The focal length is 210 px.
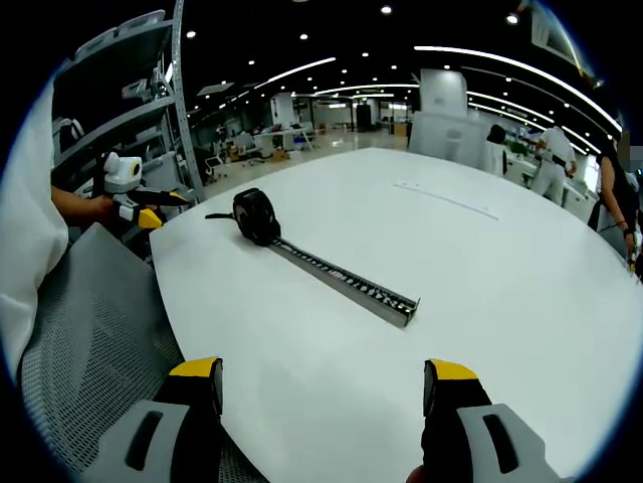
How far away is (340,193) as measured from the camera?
1.497 feet

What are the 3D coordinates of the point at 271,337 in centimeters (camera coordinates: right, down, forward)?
(-5.2, 8.1, 19.5)

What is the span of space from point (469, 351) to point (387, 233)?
8.35 inches

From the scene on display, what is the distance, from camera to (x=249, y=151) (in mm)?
4497

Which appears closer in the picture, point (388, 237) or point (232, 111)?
point (388, 237)

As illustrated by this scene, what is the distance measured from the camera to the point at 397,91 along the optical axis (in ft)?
14.475

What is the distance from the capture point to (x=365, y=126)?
5.173 meters

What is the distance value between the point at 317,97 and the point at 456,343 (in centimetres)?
670.1

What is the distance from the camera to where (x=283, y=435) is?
11.9cm

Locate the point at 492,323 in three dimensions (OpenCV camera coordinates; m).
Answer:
(0.187, 0.076, 0.172)

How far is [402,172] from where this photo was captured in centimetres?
56.7

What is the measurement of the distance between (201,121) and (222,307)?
653.9cm

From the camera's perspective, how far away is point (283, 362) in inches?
6.80

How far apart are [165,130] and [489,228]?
194.6 cm

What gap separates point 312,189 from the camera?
1.626 feet

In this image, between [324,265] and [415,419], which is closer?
[415,419]

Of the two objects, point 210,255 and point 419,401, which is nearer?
point 419,401

